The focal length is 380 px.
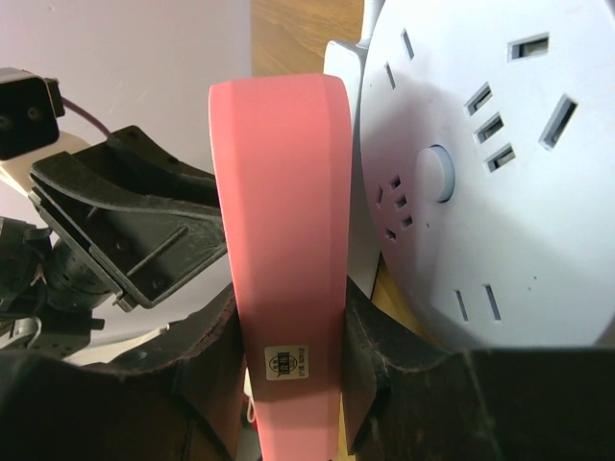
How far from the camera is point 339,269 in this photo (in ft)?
0.339

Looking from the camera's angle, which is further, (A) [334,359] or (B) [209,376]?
(A) [334,359]

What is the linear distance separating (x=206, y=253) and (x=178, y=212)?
26 millimetres

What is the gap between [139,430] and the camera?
54mm

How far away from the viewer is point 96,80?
0.559 metres

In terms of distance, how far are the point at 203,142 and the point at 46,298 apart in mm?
434

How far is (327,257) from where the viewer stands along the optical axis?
0.100 m

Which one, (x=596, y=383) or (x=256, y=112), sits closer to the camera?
(x=596, y=383)

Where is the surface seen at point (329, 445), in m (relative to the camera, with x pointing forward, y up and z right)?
(0.143, -0.080, 0.008)

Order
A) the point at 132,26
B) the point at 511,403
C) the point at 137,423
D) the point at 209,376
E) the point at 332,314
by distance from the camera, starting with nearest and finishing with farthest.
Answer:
1. the point at 511,403
2. the point at 137,423
3. the point at 209,376
4. the point at 332,314
5. the point at 132,26

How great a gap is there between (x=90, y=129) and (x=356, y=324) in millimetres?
640

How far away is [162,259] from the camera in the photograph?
20.0 cm

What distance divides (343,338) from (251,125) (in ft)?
0.215

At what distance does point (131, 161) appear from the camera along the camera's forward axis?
0.737 feet

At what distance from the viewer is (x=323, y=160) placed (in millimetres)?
88

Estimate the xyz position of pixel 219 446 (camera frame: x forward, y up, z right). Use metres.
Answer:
(0.085, -0.048, -0.020)

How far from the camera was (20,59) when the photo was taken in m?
0.519
